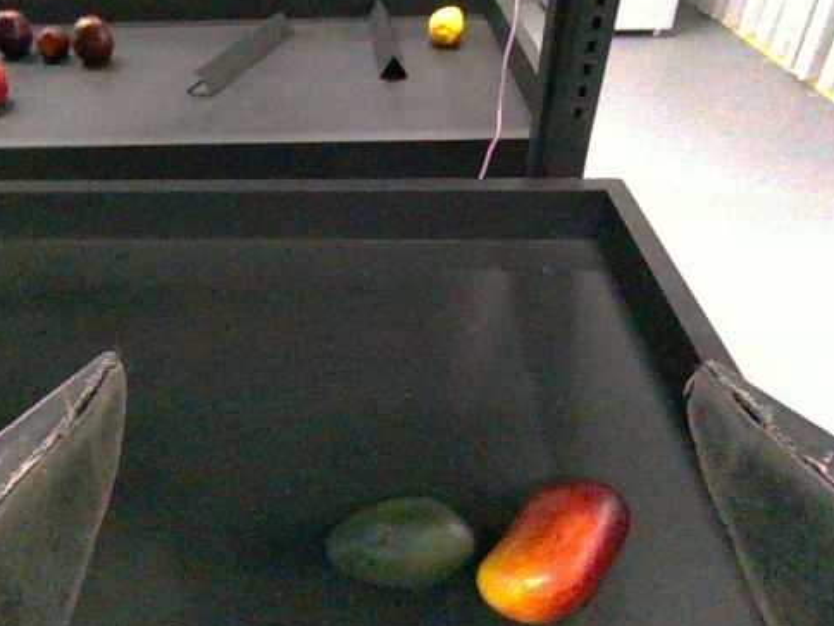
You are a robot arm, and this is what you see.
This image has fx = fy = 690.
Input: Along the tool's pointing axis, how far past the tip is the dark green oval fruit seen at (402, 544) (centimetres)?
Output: 21.1 cm forward.
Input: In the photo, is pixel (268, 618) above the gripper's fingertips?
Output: No.
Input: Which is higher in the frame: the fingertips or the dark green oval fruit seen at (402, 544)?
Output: The fingertips.
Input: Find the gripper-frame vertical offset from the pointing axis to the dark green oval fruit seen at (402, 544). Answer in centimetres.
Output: 33.6 cm down.
